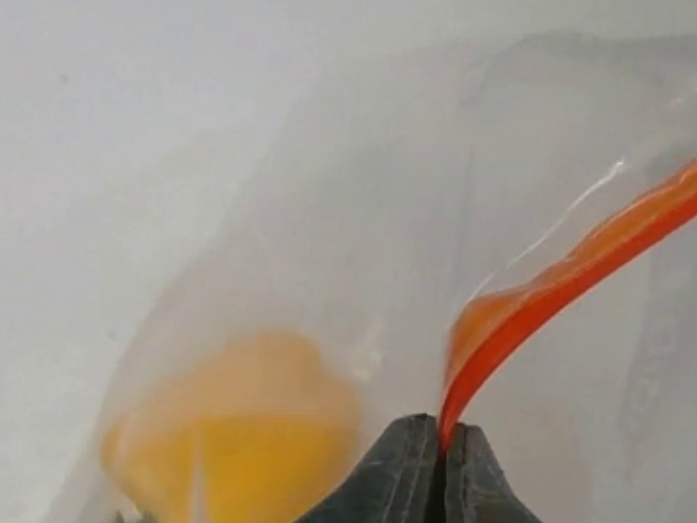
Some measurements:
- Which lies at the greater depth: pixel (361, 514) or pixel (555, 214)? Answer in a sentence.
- Of pixel (361, 514) and pixel (555, 214), the one farther from the camera is pixel (555, 214).
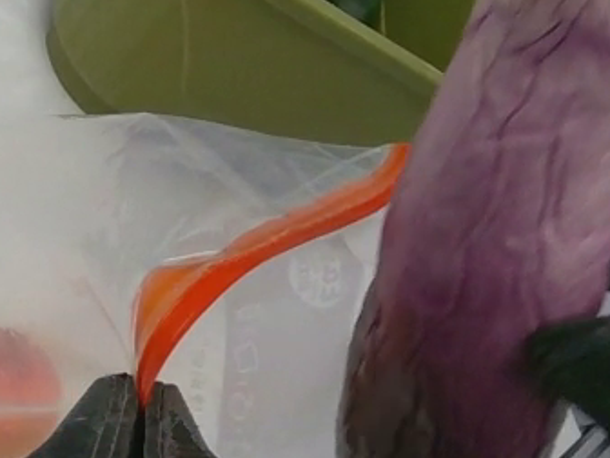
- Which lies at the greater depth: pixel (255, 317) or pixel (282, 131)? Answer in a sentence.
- Of pixel (255, 317) and pixel (282, 131), the one farther from the camera is pixel (282, 131).
